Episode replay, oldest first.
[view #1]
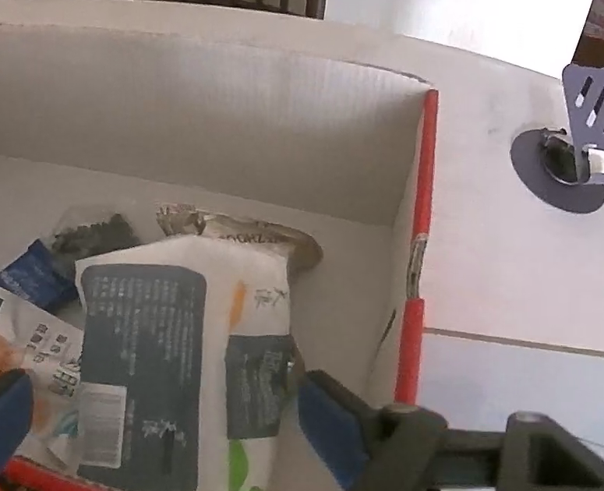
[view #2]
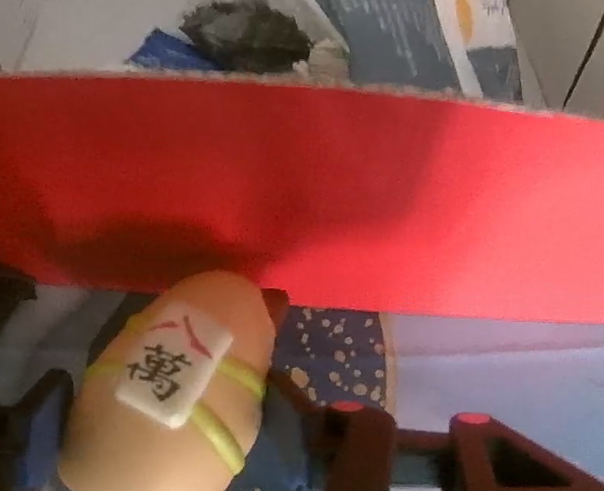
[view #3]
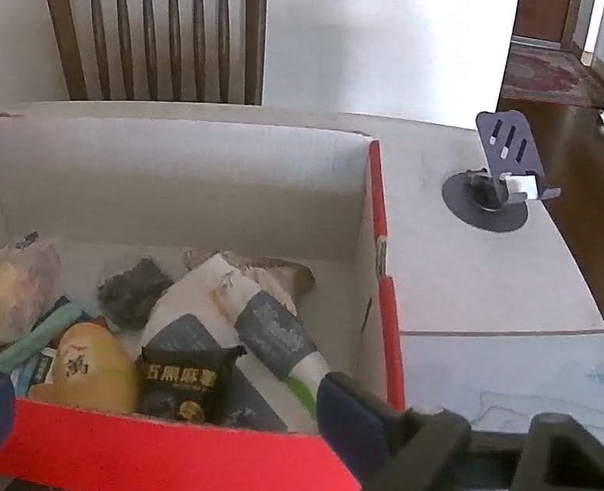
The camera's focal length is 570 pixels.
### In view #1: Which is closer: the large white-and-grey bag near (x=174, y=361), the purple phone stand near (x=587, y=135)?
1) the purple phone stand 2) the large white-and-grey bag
2

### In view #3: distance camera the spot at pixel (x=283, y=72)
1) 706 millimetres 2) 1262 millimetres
2

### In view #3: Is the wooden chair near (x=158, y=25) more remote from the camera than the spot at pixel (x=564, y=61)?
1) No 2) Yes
1

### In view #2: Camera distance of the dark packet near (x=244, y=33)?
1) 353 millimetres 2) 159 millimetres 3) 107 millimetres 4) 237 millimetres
4

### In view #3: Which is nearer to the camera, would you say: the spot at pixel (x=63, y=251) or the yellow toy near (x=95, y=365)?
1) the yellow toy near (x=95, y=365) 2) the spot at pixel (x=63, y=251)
1

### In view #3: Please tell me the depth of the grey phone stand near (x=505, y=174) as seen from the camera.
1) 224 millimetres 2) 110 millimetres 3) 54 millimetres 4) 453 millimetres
4

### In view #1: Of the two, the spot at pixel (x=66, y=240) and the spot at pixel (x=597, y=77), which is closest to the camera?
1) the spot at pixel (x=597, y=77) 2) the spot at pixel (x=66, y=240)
2

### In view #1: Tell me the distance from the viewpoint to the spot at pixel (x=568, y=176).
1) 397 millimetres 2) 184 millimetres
1

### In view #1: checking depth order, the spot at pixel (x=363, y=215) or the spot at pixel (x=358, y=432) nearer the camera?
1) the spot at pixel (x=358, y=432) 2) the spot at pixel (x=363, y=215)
1

